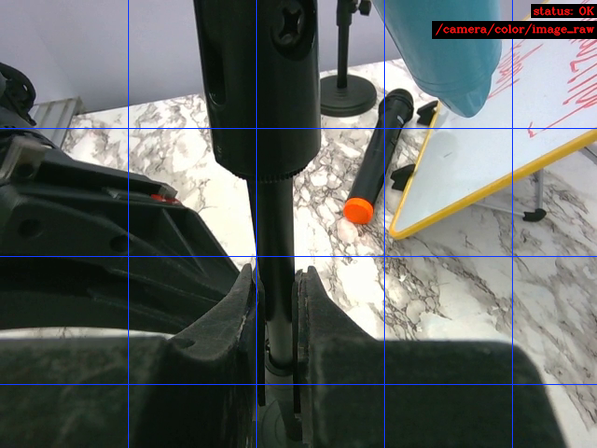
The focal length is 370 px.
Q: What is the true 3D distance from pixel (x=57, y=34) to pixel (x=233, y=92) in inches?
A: 27.7
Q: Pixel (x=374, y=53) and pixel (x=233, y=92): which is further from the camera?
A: pixel (x=374, y=53)
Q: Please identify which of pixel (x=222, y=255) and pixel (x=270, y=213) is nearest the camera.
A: pixel (x=270, y=213)
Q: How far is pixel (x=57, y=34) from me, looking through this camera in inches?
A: 23.0
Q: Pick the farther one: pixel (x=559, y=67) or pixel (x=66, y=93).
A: pixel (x=66, y=93)
